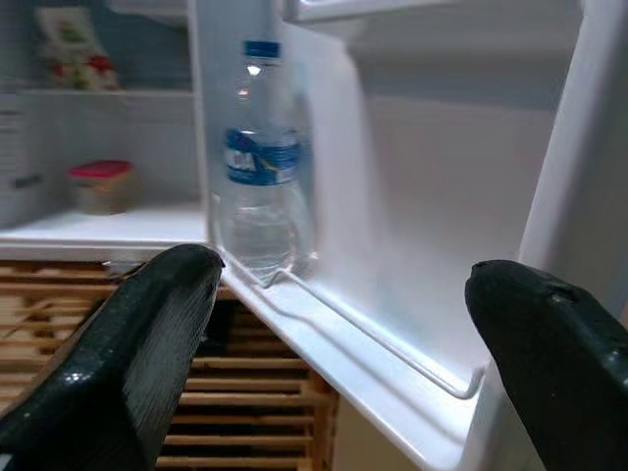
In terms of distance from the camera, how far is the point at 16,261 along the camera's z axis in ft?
1.817

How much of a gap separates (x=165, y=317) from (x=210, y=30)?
0.326m

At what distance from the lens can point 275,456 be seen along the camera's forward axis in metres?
0.746

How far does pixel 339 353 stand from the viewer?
0.850 feet

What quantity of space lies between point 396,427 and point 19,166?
0.641 metres

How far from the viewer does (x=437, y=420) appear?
0.679 ft

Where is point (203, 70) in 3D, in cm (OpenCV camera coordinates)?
(-9.5, -13.8, 33.9)

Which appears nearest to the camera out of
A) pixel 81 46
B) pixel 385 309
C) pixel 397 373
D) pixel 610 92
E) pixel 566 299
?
pixel 566 299

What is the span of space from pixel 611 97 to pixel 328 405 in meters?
0.575

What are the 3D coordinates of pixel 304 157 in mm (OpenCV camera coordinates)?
(-8, -60, 326)

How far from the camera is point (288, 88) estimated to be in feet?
1.035

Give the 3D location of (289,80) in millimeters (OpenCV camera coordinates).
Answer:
(-19, -118, 313)

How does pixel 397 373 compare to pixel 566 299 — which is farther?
pixel 397 373

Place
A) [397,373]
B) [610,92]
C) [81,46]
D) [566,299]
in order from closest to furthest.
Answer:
[566,299] → [610,92] → [397,373] → [81,46]

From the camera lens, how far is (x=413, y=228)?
25.3 centimetres

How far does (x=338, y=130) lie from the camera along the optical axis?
11.37 inches

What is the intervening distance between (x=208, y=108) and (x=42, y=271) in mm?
383

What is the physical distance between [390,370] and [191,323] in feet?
0.611

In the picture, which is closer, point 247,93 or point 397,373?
point 397,373

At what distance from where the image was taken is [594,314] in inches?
2.65

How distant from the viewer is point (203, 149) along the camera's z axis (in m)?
0.360

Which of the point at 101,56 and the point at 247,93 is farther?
the point at 101,56

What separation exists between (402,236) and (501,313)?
17.8 cm
